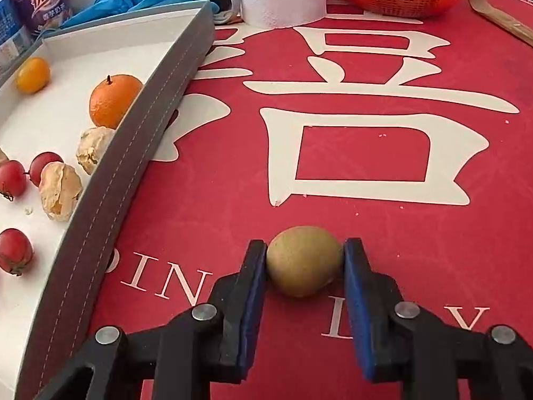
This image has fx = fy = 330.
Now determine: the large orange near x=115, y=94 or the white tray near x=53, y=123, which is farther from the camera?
The white tray

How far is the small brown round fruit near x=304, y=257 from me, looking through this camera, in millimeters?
Approx. 105 mm

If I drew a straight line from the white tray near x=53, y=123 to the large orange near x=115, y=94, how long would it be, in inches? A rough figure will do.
Approx. 4 in

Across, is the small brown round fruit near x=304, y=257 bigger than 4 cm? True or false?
False

